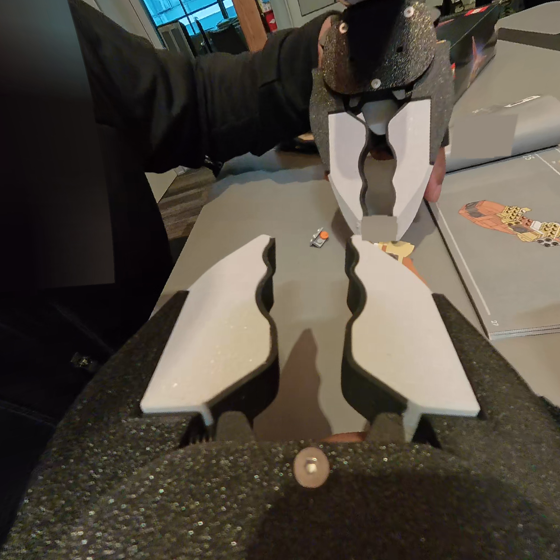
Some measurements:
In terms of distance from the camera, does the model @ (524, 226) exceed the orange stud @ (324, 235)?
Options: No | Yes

No

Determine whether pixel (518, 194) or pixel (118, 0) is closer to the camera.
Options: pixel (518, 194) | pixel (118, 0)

pixel (518, 194)

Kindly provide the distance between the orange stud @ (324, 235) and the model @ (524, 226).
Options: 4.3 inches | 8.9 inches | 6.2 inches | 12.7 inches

6.2 inches

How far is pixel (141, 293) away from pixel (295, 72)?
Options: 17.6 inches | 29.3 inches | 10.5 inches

10.5 inches

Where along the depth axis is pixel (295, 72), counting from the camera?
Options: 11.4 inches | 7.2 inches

11.4 inches

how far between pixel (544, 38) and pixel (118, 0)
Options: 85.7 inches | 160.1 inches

160.1 inches

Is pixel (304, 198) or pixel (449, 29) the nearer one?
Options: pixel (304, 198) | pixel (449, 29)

pixel (304, 198)

